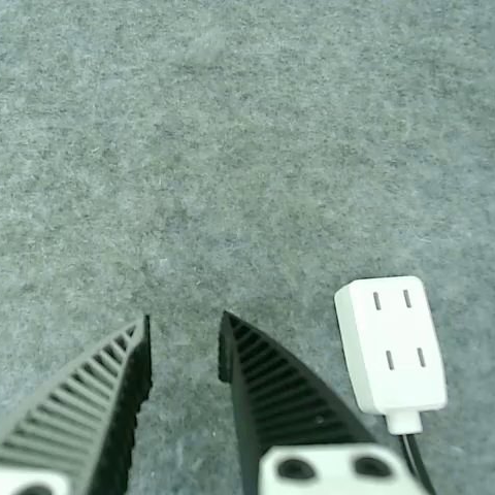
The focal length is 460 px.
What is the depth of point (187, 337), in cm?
18.7
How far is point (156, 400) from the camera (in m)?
0.175
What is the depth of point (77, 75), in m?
0.244
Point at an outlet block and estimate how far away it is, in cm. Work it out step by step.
Location: (391, 347)
Endpoints: (377, 277), (408, 434)
Size in the image = √((408 − 377)² + (434 − 277)²) = 160 px
Real size ≈ 5.7 cm
Depth = focal length × real size ÷ size in the image = 460 × 5.7 ÷ 160 = 16.4 cm
